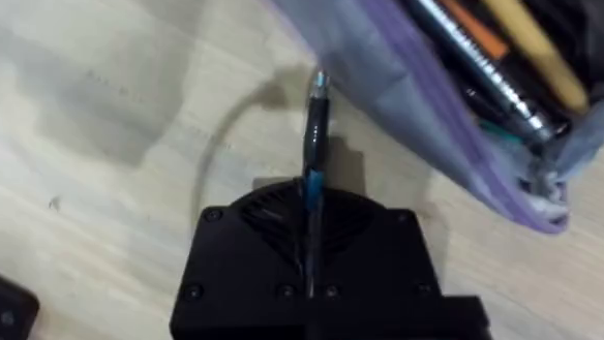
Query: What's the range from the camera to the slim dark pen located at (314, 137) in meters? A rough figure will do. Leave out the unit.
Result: 0.20
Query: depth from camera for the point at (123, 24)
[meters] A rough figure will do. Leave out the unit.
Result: 0.21
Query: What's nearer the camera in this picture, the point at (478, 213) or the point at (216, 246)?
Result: point at (216, 246)
